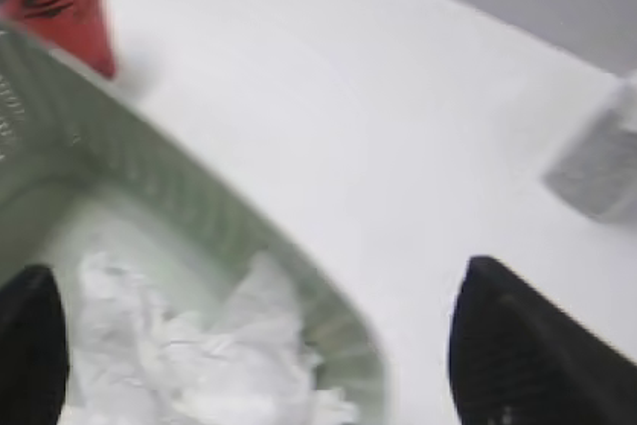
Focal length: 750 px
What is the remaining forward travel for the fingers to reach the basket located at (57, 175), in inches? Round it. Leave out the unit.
10
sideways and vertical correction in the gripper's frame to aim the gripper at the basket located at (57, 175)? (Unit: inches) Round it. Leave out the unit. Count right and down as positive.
-4, 3
